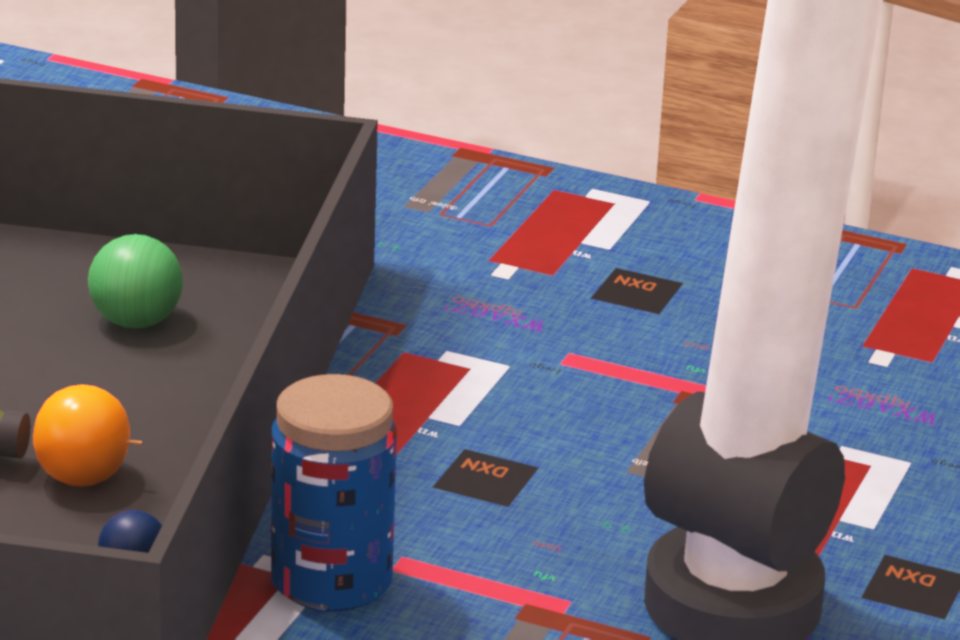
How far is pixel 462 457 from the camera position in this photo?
77.49 inches

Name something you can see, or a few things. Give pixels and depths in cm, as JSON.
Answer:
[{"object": "jar", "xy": [333, 492], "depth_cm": 175.5}]

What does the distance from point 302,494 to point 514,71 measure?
2.449 metres

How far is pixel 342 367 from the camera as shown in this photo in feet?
6.784

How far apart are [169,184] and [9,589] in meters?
0.596

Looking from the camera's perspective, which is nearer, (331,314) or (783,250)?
(783,250)

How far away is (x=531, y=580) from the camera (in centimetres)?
184.2

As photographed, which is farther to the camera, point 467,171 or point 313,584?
point 467,171

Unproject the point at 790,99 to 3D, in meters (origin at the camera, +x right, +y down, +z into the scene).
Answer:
(0.174, -0.124, 1.652)

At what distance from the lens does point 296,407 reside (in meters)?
1.761

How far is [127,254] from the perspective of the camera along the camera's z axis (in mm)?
2063

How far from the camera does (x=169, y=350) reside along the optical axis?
81.62 inches

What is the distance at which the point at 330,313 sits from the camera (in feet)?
6.727

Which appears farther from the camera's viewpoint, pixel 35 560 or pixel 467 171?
pixel 467 171

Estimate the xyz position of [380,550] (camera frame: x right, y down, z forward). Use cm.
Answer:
(-6.1, 14.0, 179.3)

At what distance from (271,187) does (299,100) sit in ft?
3.579

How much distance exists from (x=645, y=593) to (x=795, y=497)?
0.131 meters

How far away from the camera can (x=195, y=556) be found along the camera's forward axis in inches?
67.52
